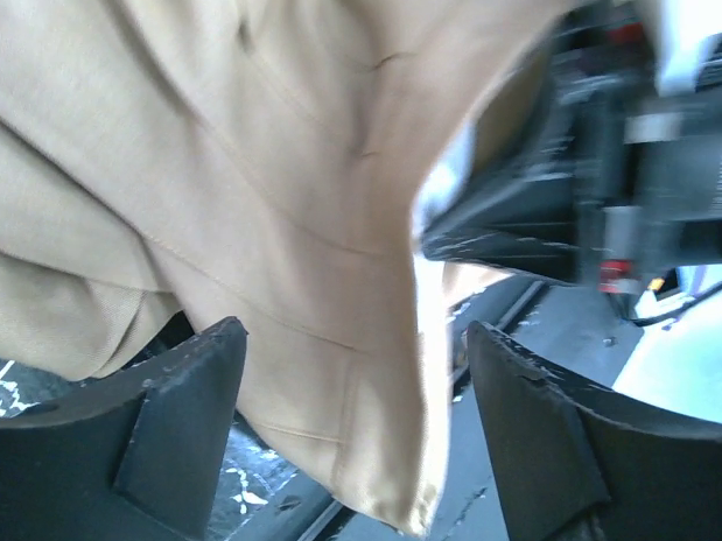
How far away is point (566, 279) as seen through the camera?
0.672ft

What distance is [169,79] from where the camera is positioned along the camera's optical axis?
16.5cm

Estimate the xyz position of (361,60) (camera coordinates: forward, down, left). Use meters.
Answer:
(0.205, -0.095, 0.000)

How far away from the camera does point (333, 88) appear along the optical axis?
0.202 meters

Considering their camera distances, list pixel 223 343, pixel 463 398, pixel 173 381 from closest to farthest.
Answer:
pixel 173 381 < pixel 223 343 < pixel 463 398

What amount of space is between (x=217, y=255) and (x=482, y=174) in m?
0.119

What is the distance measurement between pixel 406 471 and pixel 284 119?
0.533ft

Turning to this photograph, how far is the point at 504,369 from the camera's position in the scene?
4.44 inches

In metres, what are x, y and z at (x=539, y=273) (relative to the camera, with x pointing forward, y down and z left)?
(0.211, 0.001, -0.083)

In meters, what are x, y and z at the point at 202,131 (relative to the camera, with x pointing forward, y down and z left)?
(0.170, -0.052, 0.059)

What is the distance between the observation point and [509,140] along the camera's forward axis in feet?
0.637

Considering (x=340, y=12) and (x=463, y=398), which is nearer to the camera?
(x=340, y=12)

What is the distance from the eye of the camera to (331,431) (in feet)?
0.663

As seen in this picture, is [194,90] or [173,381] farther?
[194,90]

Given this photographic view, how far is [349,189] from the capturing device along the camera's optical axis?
20.0 cm

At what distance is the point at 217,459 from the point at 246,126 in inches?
4.91

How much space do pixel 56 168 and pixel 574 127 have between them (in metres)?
0.174

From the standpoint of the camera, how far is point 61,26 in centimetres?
14.6

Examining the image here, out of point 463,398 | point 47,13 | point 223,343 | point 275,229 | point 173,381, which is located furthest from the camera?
point 463,398

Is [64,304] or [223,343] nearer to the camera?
[223,343]

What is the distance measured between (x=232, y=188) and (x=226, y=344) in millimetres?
75

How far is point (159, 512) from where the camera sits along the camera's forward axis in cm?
8.7

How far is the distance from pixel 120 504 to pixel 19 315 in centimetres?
11.5
